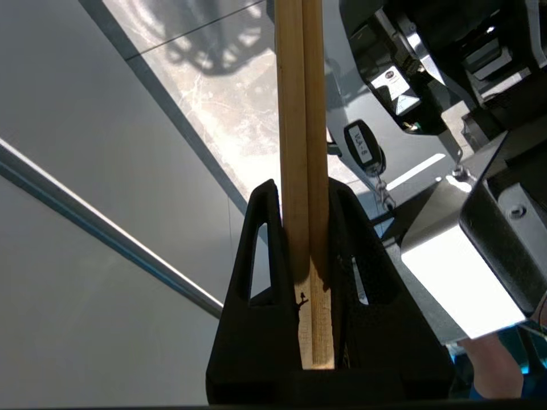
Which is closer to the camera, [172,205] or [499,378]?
[172,205]

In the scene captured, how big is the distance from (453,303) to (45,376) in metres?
0.354

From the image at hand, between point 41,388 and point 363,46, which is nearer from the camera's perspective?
point 41,388

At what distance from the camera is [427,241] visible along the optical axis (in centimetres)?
28.7

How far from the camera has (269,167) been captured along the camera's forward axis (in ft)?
3.520

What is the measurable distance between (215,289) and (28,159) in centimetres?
39.3

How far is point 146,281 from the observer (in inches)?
19.25

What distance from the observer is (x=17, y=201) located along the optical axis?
13.61 inches

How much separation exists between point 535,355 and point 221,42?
4.444ft

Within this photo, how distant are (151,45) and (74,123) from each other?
1.087 ft

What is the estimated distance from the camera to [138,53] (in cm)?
72.7

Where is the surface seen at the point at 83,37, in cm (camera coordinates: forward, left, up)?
(55.2, 28.5, 25.1)

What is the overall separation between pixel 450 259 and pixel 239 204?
774 millimetres

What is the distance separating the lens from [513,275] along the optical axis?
30.6 centimetres

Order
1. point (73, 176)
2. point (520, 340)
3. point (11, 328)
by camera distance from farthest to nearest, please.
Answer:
point (520, 340)
point (73, 176)
point (11, 328)

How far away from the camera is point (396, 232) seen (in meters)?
0.304

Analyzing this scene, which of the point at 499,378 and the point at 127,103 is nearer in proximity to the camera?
the point at 127,103

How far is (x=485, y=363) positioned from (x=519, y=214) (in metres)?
0.954

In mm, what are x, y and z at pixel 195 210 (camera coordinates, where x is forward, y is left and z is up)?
(724, 154, -12)

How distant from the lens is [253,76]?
82.4 centimetres

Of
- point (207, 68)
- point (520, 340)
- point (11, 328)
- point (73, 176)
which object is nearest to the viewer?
point (11, 328)

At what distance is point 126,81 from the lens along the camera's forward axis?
2.082ft

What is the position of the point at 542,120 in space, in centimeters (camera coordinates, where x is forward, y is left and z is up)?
(27.6, -20.3, 6.4)
